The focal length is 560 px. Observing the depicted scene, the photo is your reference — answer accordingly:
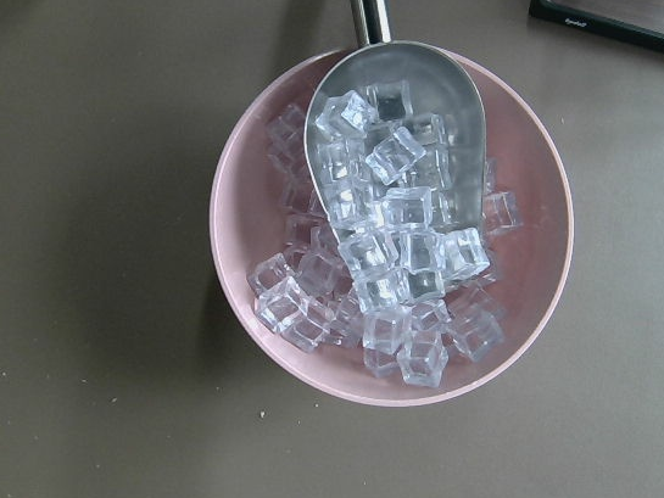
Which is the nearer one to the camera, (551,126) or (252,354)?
(252,354)

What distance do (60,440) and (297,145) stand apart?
0.808 feet

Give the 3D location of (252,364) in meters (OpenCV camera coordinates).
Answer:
(-0.054, 0.079, 0.384)

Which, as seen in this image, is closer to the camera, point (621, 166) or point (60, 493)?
point (60, 493)

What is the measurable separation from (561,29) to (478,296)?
0.230m

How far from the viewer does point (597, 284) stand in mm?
414

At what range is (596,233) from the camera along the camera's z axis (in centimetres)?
41.7

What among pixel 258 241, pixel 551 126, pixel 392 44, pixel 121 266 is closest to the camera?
pixel 392 44

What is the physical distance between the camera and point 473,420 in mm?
395

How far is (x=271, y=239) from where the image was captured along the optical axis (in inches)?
14.42

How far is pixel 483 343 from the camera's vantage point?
0.321 m

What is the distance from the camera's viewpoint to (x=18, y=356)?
1.206ft

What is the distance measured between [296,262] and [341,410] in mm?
112

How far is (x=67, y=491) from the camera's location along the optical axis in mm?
363

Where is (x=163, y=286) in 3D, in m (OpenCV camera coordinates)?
(-0.115, 0.026, 0.382)

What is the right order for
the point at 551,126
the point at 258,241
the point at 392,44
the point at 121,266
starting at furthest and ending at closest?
1. the point at 551,126
2. the point at 121,266
3. the point at 258,241
4. the point at 392,44

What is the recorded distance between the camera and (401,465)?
0.387 metres

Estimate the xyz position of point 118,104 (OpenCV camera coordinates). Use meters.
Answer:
(-0.148, -0.101, 0.390)

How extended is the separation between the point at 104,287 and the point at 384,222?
0.199m

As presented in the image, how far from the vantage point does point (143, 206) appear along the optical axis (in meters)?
0.385

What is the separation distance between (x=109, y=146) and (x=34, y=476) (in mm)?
224

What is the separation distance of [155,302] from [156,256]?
0.032 metres

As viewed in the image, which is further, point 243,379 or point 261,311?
point 243,379
